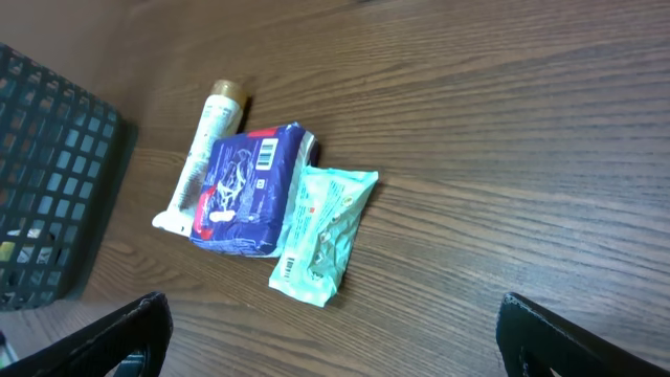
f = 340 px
camera to the tube distance pls
That's 421mm.
The purple bag located at x=259, y=158 and the teal packet located at x=333, y=190: distance?
Around 83mm.
The teal packet: how wide?
About 57mm across.
If you measured the teal packet with a tape, what would you get along its longest side?
It comes to about 121mm.
